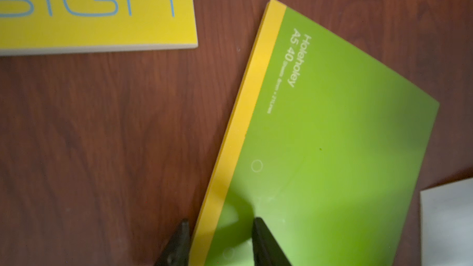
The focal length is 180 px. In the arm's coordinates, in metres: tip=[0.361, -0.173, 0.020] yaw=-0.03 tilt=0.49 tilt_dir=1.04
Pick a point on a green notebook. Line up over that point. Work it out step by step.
Green notebook: pixel (330, 140)
Where the gripper would land: (223, 218)
Gap right in the image: about 0.069 m
Gap up in the image: about 0.038 m
Image right, in the arm's axes = (cos(yaw), sin(yaw)) = (cos(-0.03), sin(-0.03)) = (1.000, -0.030)
Image up, in the arm's axes = (-sin(yaw), cos(yaw)) = (0.030, 1.000)
Move = gap right * image right + gap up * image up = 0.069 * (1.000, -0.030) + 0.038 * (0.030, 1.000) = (0.070, 0.036) m
Goal = tip + move = (0.361, -0.173) + (0.070, 0.036) = (0.431, -0.137) m
Length of the move = sqrt(0.070^2 + 0.036^2) = 0.079 m
Already lined up (within 0.02 m)? 0.079 >= 0.02, so no
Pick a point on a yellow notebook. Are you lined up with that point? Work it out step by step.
Yellow notebook: pixel (85, 4)
Where the gripper would land: (223, 218)
Gap right in the image: about -0.063 m
Gap up in the image: about 0.101 m
Image right, in the arm's axes = (cos(yaw), sin(yaw)) = (cos(-0.03), sin(-0.03)) = (1.000, -0.030)
Image up, in the arm's axes = (-sin(yaw), cos(yaw)) = (0.030, 1.000)
Move = gap right * image right + gap up * image up = -0.063 * (1.000, -0.030) + 0.101 * (0.030, 1.000) = (-0.060, 0.103) m
Goal = tip + move = (0.361, -0.173) + (-0.060, 0.103) = (0.301, -0.070) m
Length of the move = sqrt((-0.060)^2 + 0.103^2) = 0.119 m
Lined up (within 0.02 m)? 0.119 >= 0.02, so no
